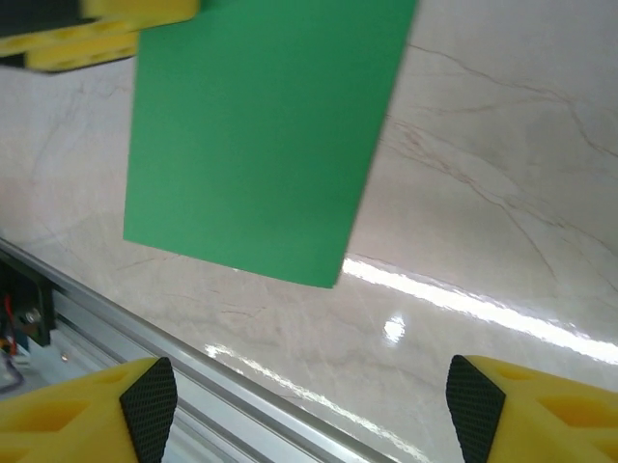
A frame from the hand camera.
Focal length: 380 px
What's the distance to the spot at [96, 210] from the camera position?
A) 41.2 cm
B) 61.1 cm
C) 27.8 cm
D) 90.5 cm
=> C
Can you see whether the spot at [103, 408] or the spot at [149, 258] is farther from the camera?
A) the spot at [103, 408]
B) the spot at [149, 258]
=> B
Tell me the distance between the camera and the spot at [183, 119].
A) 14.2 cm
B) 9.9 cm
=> A
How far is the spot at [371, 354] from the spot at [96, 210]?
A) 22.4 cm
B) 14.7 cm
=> A
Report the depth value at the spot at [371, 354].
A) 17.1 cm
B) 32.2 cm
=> A
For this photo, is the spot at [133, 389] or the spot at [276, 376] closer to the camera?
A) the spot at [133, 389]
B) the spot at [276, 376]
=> A
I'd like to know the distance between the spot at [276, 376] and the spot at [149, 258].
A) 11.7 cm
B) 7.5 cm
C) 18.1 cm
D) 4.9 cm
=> A
